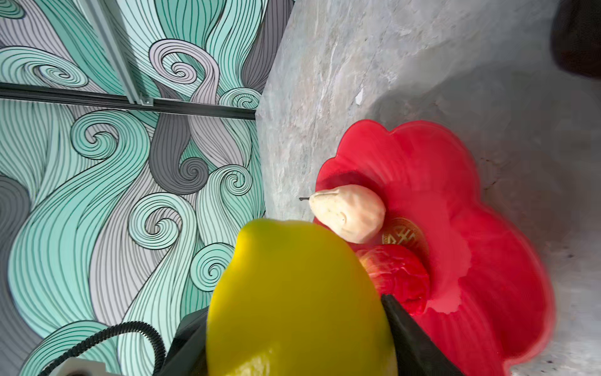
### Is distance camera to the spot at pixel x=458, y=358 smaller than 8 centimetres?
No.

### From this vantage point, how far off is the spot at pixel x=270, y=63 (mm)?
About 655 millimetres.

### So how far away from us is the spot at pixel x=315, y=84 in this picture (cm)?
About 40.2 centimetres.

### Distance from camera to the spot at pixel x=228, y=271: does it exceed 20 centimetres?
No.

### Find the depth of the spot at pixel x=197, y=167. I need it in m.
About 0.755 metres.

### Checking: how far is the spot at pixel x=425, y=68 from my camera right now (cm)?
About 20.8 centimetres.

